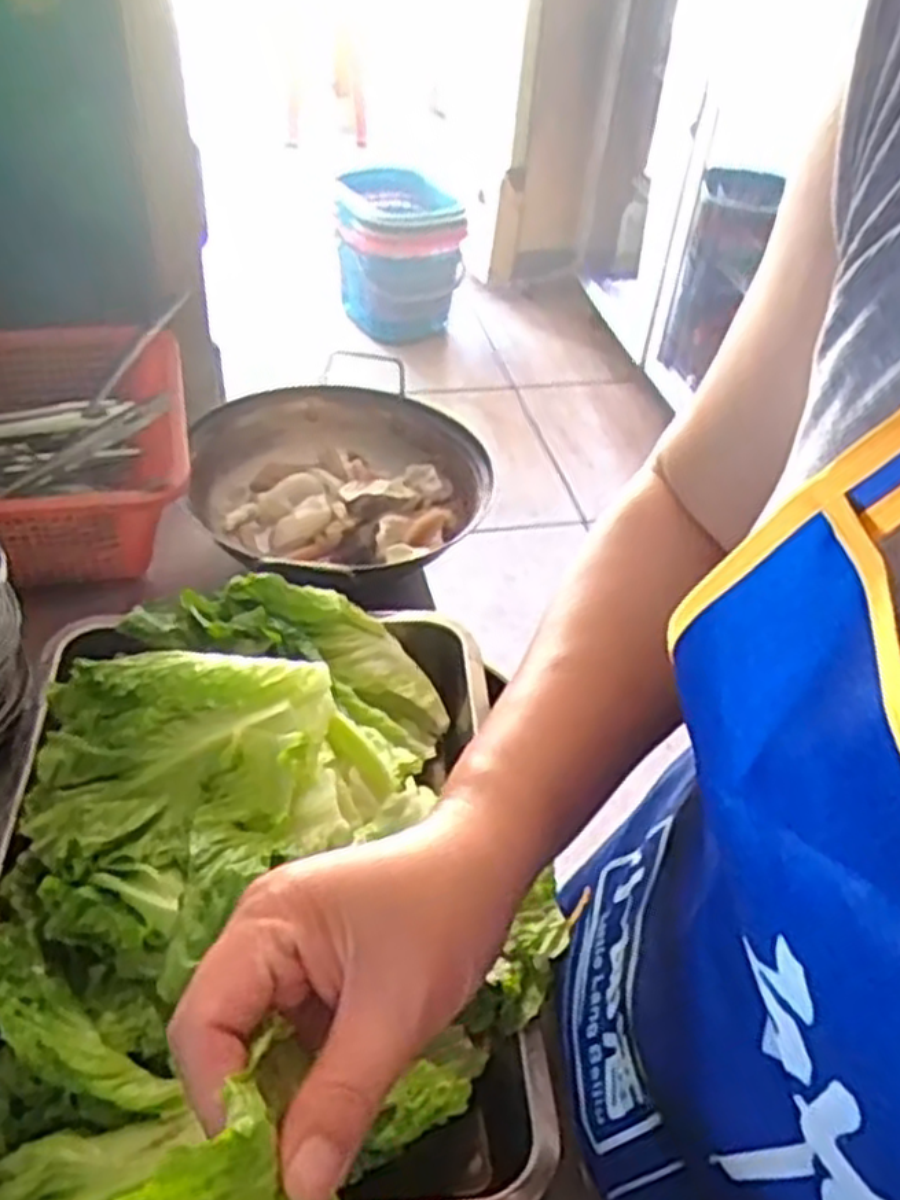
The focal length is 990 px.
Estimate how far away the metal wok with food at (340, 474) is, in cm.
82.7
